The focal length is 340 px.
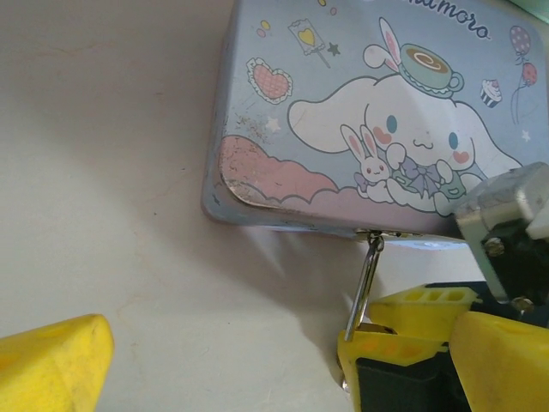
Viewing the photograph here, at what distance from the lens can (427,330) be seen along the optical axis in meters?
0.179

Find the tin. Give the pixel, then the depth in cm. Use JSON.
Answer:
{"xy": [343, 103], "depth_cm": 14.2}

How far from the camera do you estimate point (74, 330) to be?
3.17 inches

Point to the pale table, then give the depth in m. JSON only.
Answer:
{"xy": [104, 172], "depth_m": 0.175}

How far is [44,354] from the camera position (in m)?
0.070

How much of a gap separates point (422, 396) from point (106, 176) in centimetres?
17.5

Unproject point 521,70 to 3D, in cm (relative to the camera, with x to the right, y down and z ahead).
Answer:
(13.6, -7.4, 18.4)

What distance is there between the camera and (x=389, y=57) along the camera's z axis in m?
0.154

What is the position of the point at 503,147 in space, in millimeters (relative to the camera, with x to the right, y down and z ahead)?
(117, -30, 170)

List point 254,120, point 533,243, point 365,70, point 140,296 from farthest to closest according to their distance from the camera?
point 140,296, point 365,70, point 254,120, point 533,243

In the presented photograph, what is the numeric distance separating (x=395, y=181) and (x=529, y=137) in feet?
0.308

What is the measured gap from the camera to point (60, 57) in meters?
0.177

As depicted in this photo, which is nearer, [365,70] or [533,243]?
[533,243]

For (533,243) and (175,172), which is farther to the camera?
(175,172)

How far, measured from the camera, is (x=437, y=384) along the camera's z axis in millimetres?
125

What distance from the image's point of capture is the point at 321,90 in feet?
0.456

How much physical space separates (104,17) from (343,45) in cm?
13.7

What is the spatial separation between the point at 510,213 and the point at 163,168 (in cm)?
15.9

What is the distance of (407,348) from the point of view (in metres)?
0.150
